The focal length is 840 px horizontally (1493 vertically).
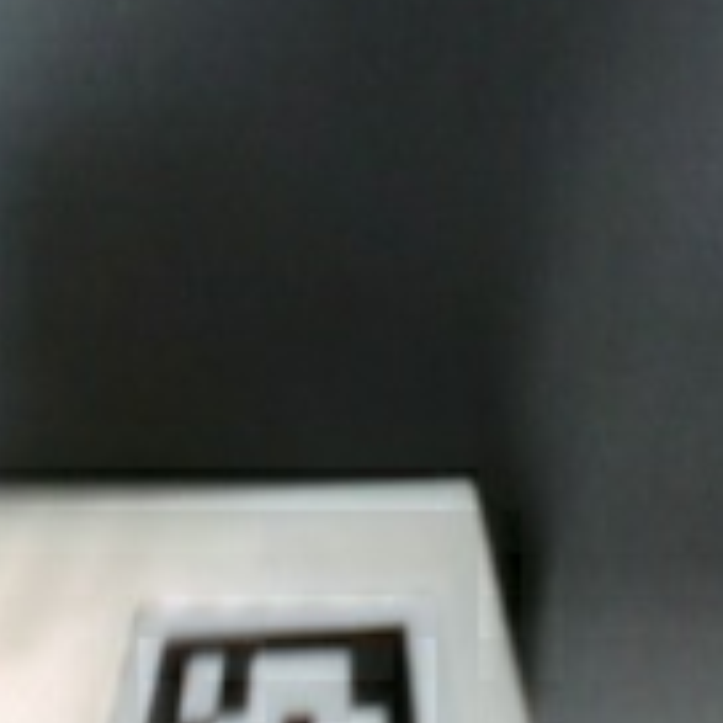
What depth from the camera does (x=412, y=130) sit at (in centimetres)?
8.0

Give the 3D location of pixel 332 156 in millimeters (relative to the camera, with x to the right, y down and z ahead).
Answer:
(-3, -11, 80)

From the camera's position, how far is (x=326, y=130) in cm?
8.0

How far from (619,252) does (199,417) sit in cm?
4.3

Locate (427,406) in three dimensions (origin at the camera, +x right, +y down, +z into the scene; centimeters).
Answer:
(0.7, 0.3, 8.5)

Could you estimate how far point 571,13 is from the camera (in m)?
0.079

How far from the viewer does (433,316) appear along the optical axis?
8.3cm

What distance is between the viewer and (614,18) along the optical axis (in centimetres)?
7.9

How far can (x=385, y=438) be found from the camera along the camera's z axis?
3.35 inches

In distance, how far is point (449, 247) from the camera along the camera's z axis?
8.2 centimetres

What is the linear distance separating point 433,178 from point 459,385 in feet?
0.040

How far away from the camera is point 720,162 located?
0.081 metres

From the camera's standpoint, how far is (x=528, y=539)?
0.287ft

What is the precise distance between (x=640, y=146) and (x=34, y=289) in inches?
2.32

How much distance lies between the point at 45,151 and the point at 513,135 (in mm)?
44

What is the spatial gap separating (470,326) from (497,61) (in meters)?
0.015

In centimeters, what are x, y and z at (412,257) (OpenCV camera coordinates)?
(0.5, -0.6, 8.2)

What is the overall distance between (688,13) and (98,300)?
0.190 ft
